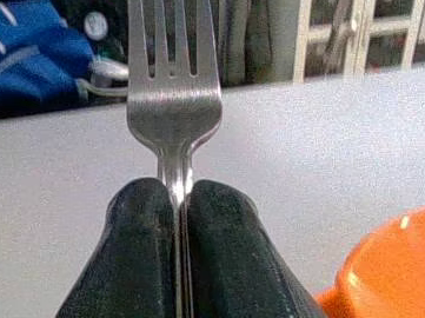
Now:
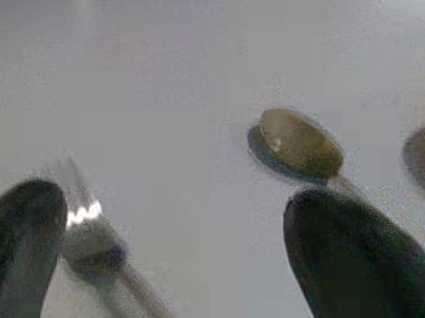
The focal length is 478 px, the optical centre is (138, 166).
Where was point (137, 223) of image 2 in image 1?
out of view
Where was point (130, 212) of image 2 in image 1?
out of view
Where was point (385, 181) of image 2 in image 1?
out of view
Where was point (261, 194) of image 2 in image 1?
out of view
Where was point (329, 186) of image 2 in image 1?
out of view
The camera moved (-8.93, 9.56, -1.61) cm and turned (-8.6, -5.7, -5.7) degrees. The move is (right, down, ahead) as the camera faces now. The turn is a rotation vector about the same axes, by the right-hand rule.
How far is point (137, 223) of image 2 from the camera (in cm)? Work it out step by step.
In image 1: out of view, so can't triangulate
Estimated depth ≈ 22.9 cm
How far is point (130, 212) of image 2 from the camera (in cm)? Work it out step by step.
In image 1: out of view, so can't triangulate
Estimated depth ≈ 23.5 cm
